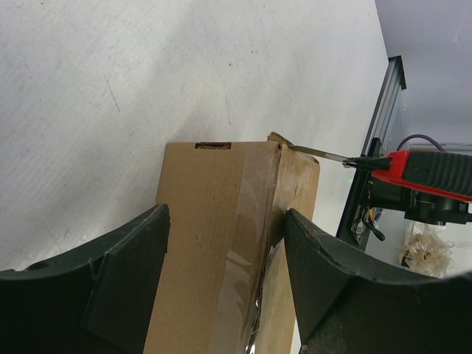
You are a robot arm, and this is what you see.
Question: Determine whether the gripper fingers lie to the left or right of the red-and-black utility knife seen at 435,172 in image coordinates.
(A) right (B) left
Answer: B

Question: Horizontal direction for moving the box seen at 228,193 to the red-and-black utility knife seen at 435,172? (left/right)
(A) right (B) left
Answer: A

